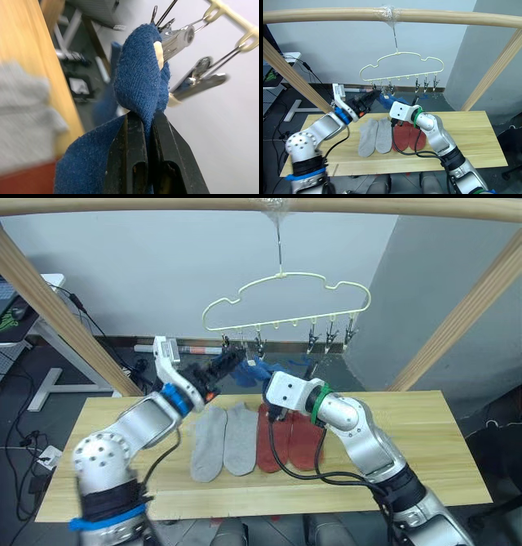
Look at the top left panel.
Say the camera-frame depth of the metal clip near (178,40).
13.1 centimetres
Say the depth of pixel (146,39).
8.8 centimetres
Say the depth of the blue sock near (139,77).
8.2 centimetres
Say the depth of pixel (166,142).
6.6 centimetres
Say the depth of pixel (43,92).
25.6 centimetres
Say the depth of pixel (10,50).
26.3 centimetres
